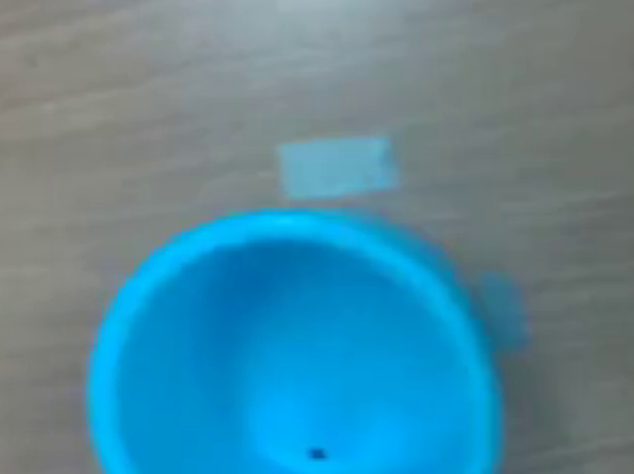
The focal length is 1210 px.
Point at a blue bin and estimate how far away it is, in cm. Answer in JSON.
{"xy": [298, 409], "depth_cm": 36.3}
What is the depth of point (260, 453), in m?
0.361
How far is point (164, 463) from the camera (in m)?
0.314
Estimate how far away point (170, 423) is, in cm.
32.4
